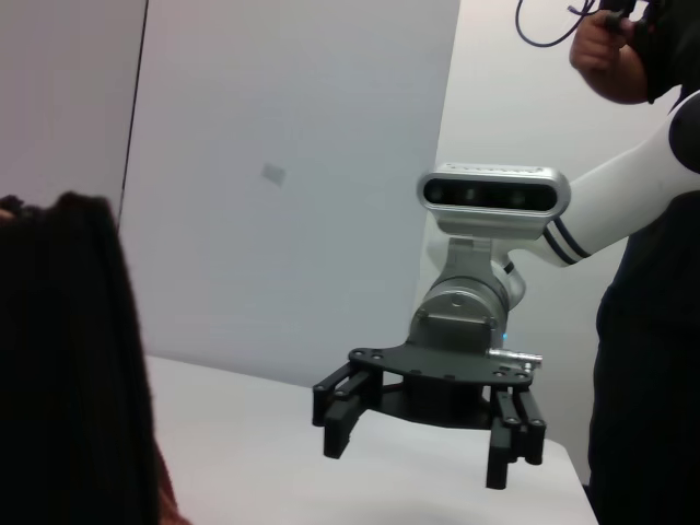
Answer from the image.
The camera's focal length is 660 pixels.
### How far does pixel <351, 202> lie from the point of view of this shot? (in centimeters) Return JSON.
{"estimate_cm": 86.8}

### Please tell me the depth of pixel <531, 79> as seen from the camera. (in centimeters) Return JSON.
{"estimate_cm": 164.5}

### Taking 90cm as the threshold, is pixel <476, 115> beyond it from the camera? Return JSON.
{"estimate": true}

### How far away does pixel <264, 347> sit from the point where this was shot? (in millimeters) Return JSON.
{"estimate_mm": 885}

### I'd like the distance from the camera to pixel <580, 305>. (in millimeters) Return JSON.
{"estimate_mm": 1699}

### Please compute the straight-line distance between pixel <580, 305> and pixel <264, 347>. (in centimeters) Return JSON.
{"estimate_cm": 107.7}

